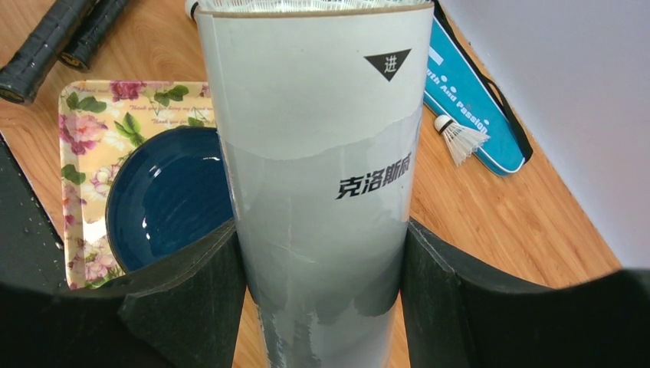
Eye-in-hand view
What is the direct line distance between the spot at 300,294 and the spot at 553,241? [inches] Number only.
24
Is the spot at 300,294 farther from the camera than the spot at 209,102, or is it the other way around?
spot at 209,102
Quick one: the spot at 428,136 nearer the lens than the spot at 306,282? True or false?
False
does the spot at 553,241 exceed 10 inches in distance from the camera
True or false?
True
